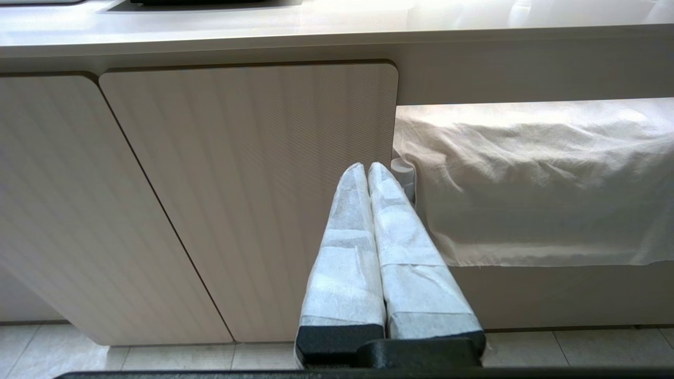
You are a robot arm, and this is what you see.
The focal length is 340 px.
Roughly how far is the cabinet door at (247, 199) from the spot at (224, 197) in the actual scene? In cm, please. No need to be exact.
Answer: 4 cm.
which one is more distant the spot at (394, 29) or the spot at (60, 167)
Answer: The spot at (60, 167).
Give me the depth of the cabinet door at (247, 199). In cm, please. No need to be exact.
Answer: 62 cm.
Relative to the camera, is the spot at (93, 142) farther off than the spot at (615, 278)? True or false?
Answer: False.
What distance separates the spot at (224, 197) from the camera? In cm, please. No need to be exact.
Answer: 62 cm.
